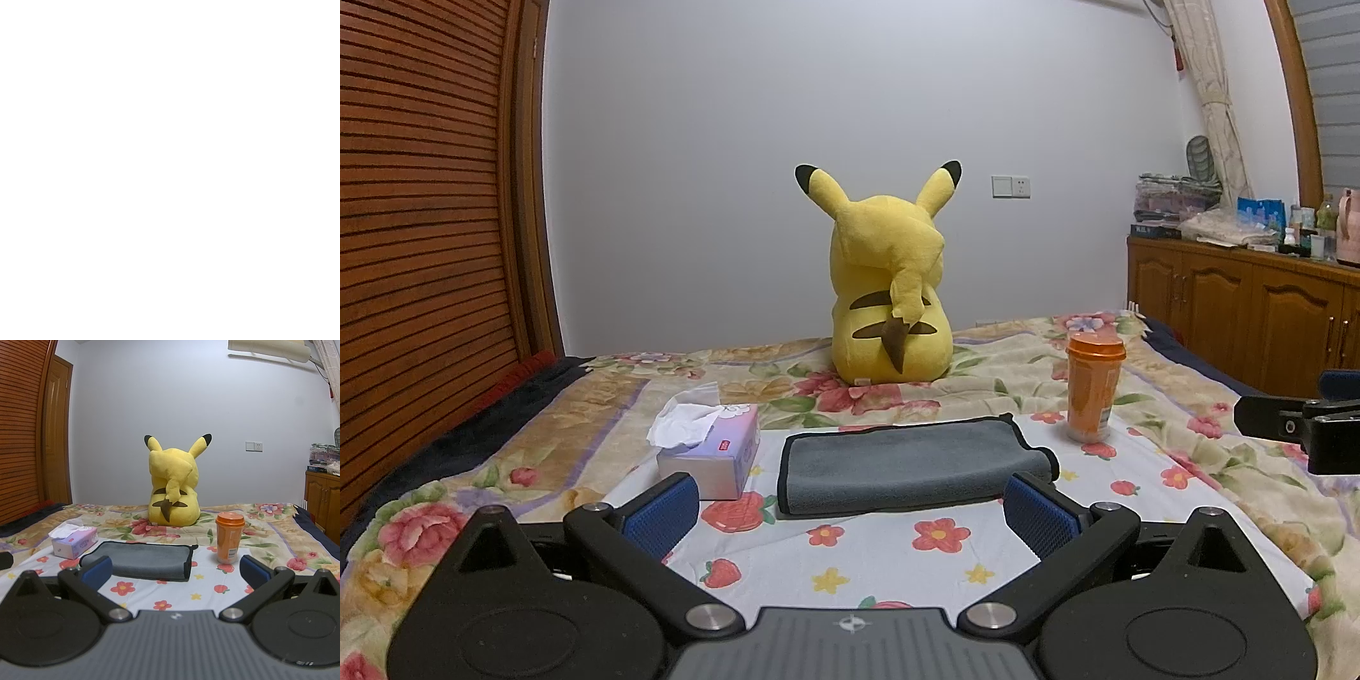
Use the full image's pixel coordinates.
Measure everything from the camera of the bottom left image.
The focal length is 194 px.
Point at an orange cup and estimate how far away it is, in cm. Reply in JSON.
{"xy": [229, 537], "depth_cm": 49.8}
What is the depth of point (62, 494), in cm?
185.2
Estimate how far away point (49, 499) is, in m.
1.019
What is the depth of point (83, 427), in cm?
181.4
